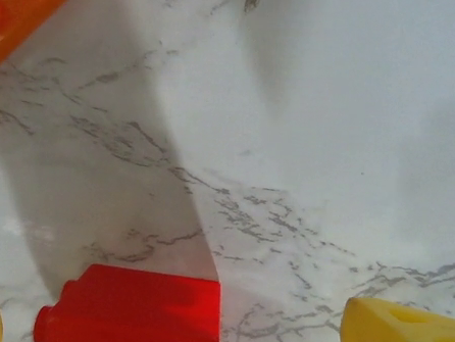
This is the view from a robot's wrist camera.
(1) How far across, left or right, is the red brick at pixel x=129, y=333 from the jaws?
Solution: Left by 9mm.
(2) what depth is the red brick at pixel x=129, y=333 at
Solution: 88mm.
